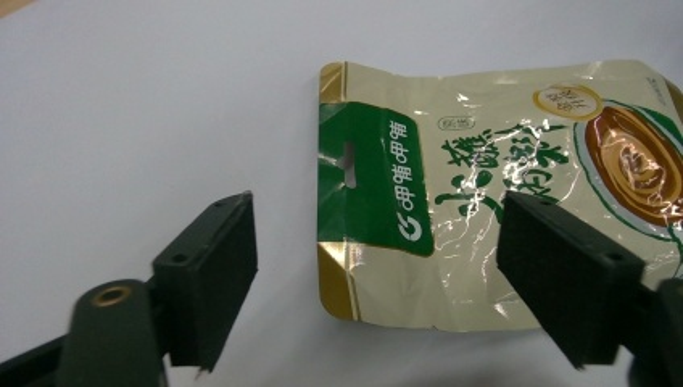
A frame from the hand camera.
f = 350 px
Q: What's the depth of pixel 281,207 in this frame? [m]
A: 0.160
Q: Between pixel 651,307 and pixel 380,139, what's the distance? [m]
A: 0.116
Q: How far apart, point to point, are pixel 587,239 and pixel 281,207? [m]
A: 0.118
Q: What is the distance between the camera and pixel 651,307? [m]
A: 0.060
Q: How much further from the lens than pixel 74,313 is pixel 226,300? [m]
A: 0.020
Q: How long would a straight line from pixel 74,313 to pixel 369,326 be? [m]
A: 0.101
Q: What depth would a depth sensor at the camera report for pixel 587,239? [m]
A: 0.071
